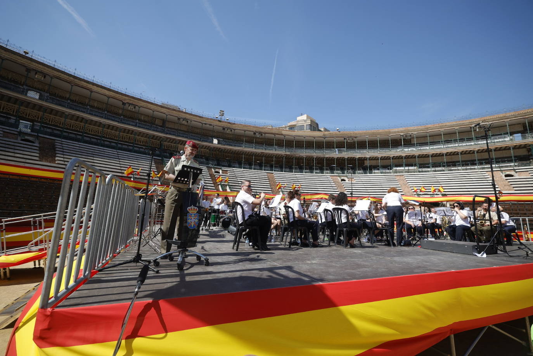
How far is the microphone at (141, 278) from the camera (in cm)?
177.1
